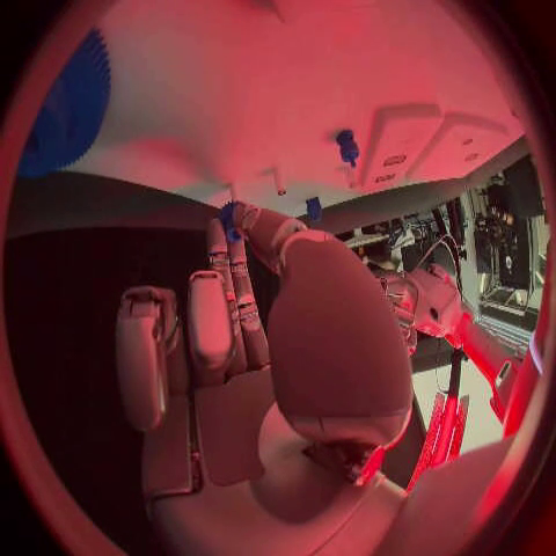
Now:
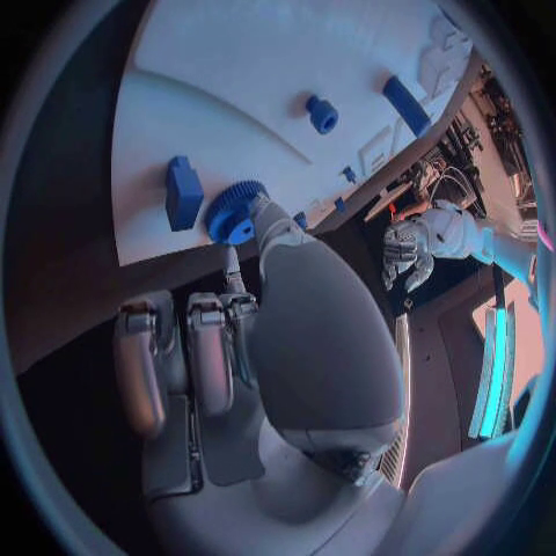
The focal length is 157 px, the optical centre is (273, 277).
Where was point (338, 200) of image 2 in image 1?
[313, 202]
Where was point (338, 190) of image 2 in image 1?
[318, 180]
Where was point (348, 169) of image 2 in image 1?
[348, 136]
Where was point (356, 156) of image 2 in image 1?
[370, 121]
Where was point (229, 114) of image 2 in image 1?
out of view
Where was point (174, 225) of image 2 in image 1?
moved
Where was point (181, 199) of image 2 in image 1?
moved
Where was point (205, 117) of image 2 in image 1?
out of view
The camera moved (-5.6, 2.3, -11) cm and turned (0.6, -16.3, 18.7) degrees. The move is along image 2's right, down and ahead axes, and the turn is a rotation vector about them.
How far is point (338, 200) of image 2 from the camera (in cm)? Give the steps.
In image 1: (313, 202)
Lens distortion: too large to triangulate
Depth ≈ 28.7 cm
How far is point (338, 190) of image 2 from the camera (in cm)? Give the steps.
In image 1: (318, 180)
Lens distortion: too large to triangulate
Depth ≈ 25.0 cm
